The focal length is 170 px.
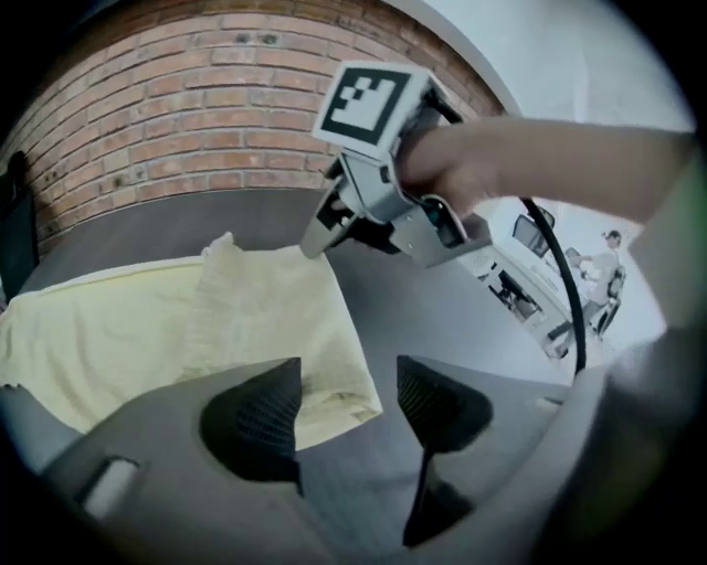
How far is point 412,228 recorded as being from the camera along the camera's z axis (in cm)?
11.7

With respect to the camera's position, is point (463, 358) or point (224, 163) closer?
point (463, 358)

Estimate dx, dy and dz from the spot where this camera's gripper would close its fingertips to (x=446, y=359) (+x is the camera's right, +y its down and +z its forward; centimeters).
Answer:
(9.3, 3.4, 4.6)

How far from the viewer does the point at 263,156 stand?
376mm

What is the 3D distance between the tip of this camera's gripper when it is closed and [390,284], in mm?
136

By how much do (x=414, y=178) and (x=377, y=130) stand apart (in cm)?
4.1

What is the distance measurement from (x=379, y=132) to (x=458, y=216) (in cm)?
8.0

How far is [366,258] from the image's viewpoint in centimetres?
26.4

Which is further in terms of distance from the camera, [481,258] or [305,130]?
[481,258]

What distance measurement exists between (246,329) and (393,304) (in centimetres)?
16.0

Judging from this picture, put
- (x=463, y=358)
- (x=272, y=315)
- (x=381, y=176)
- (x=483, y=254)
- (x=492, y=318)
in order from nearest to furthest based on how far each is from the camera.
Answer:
(x=381, y=176), (x=272, y=315), (x=463, y=358), (x=492, y=318), (x=483, y=254)

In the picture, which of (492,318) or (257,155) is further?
(257,155)

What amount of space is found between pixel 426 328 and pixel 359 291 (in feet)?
0.304

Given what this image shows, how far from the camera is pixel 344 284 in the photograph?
0.684 feet

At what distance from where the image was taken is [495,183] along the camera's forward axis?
8.4cm

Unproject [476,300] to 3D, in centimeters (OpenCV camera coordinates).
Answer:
(21.3, 4.0, 24.9)

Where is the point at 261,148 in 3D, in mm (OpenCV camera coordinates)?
(-255, -360, 358)

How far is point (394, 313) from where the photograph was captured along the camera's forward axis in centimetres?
19.0

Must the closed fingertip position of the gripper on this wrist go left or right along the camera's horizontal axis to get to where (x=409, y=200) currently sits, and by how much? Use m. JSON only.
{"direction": "right", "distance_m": 0.028}

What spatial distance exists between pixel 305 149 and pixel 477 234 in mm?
519

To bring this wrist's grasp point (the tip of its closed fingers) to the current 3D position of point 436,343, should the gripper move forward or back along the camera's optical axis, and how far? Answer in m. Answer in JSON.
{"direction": "forward", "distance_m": 0.059}

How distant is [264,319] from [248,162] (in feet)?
1.610

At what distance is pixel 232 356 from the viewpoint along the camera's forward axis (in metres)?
0.101

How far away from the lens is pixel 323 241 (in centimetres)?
15.1

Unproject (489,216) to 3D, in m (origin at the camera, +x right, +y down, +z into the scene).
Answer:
(0.728, -0.327, 0.714)

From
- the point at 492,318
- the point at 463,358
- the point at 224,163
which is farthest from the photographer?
the point at 224,163

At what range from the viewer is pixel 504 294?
1.347 metres
